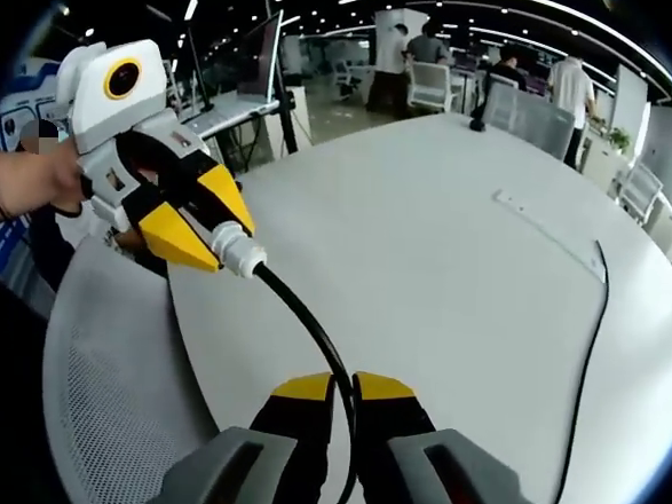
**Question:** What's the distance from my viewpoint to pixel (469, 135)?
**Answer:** 0.663 meters

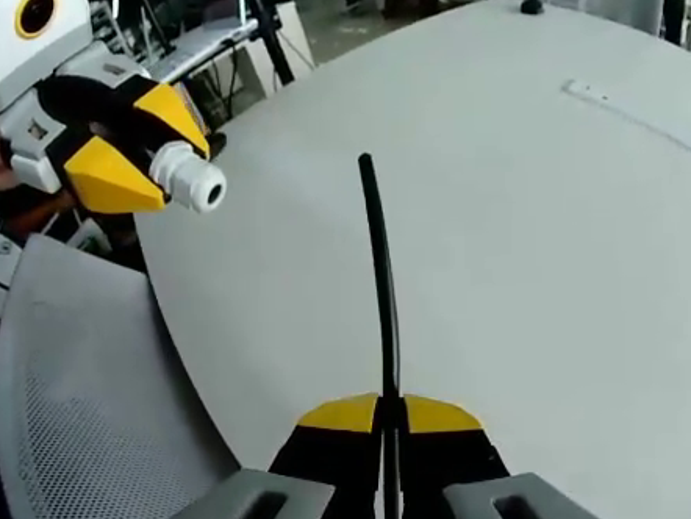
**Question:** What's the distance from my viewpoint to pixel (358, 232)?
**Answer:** 0.301 meters

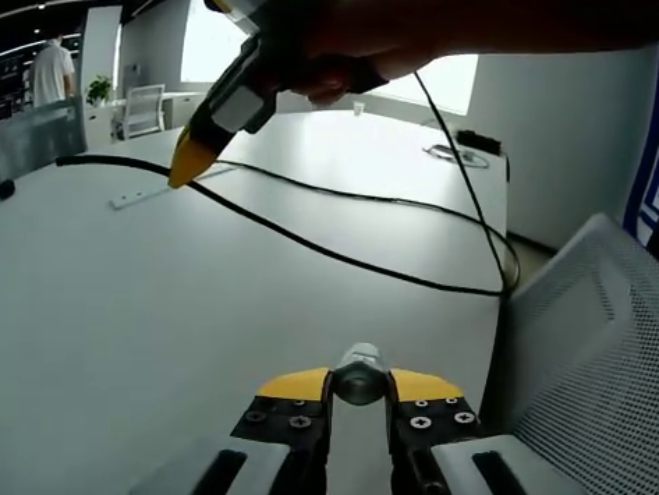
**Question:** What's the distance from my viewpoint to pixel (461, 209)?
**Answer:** 0.561 meters

